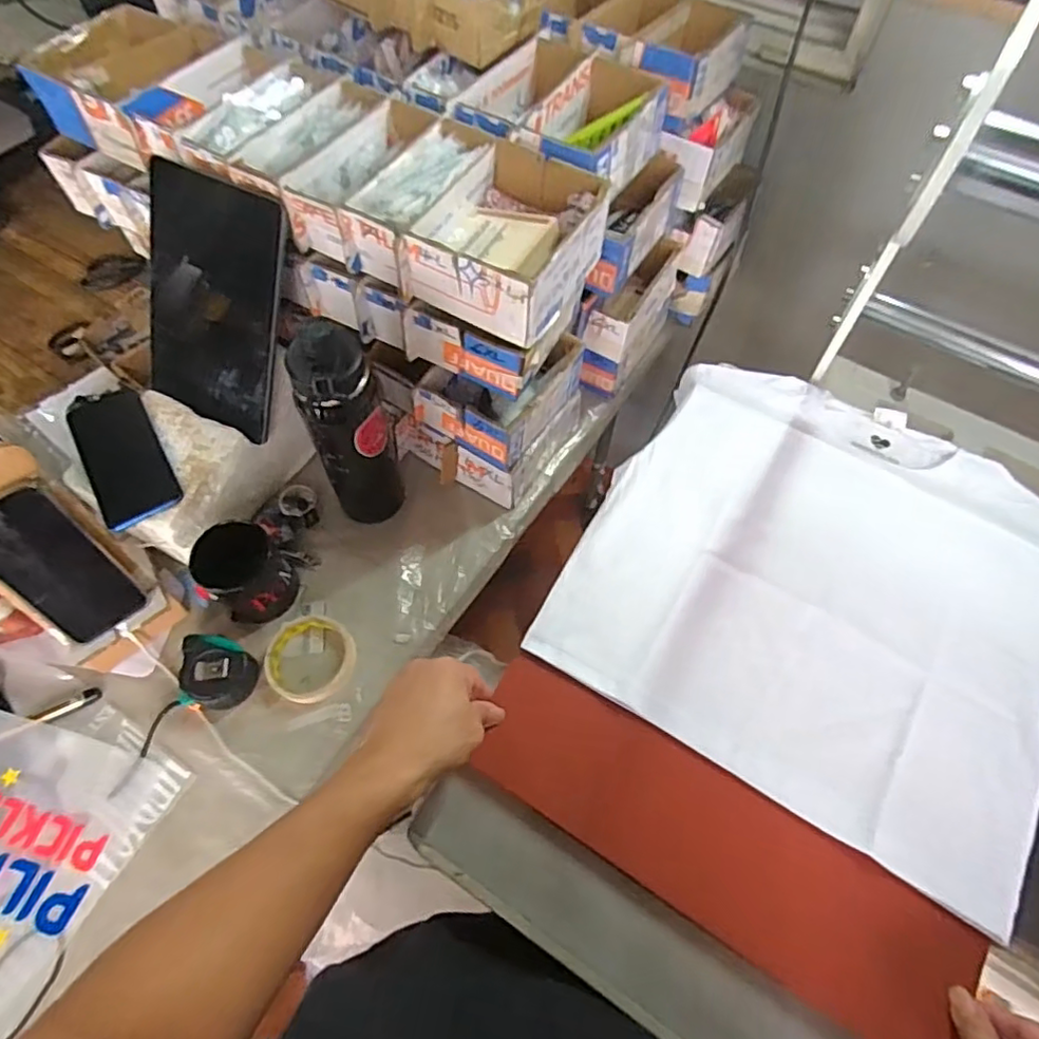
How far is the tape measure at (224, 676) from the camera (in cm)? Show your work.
Edge pixels: (178, 672), (260, 672)
Physical span ~ 8.7 cm
Apparent span = 260 - 178 = 82 px
Focal length ~ 640 px
Depth = focal length * physical span / apparent span = 640 * 8.7 / 82 = 67.9 cm
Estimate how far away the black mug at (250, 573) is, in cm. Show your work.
Edge pixels: (204, 531), (286, 612)
Physical span ~ 12.5 cm
Apparent span = sqrt((286 - 204)**2 + (612 - 531)**2) = 115 px
Depth = focal length * physical span / apparent span = 640 * 12.5 / 115 = 69.6 cm
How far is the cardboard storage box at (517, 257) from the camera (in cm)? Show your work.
Edge pixels: (545, 158), (465, 324)
Physical span ~ 17.6 cm
Apparent span = sqrt((545 - 465)**2 + (324 - 158)**2) = 184 px
Depth = focal length * physical span / apparent span = 640 * 17.6 / 184 = 61.2 cm
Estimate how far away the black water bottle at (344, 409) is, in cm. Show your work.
Edge pixels: (306, 319), (389, 519)
Physical span ~ 23.2 cm
Apparent span = sqrt((389 - 306)**2 + (519 - 319)**2) = 217 px
Depth = focal length * physical span / apparent span = 640 * 23.2 / 217 = 68.4 cm
